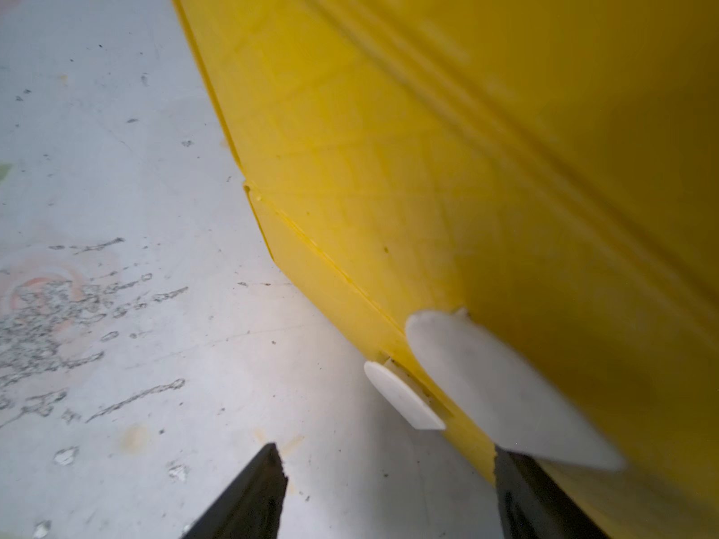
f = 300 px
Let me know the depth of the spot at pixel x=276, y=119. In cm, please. approximately 7.7 centimetres
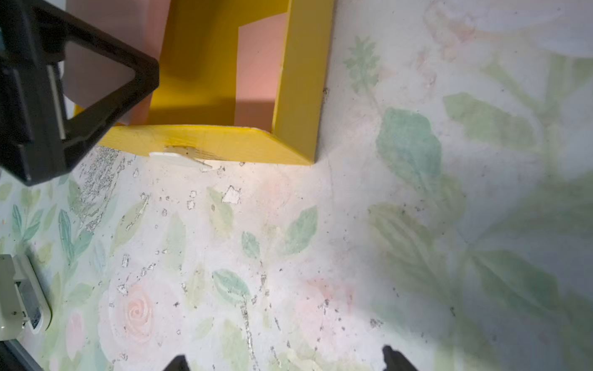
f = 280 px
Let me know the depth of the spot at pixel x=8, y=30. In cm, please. approximately 9.4 centimetres
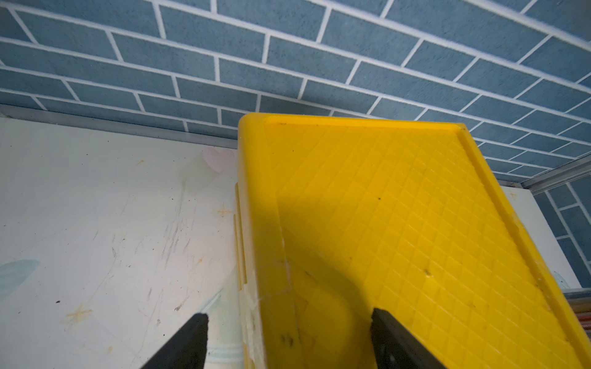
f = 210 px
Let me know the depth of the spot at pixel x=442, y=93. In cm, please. approximately 32.0 centimetres
